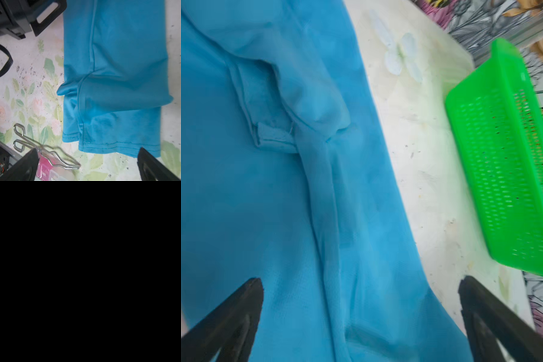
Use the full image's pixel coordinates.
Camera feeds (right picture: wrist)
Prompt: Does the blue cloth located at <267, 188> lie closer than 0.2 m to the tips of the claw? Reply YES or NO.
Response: YES

